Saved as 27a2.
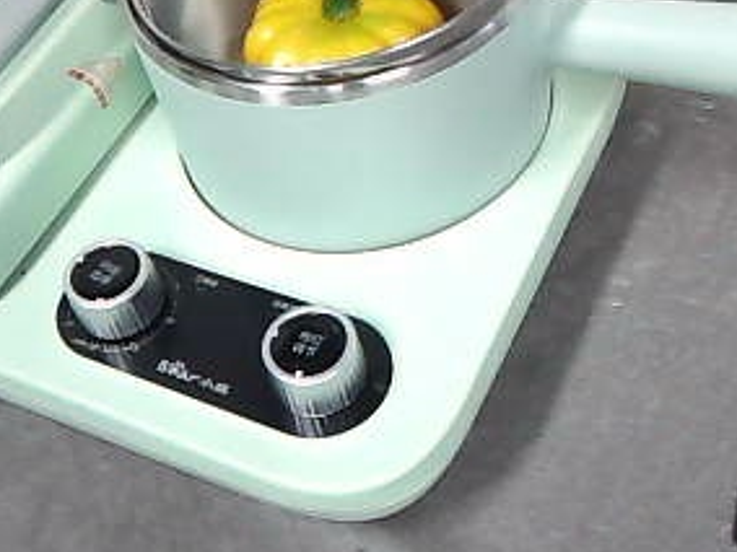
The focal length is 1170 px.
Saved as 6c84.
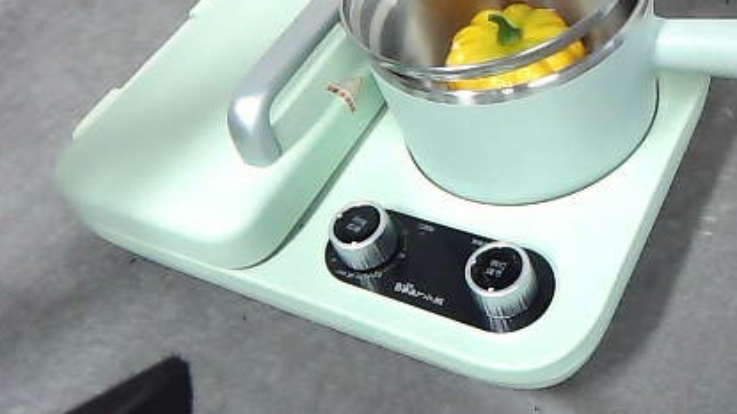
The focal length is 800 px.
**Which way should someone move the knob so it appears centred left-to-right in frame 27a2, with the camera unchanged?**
right

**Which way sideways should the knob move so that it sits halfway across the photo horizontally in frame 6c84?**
left

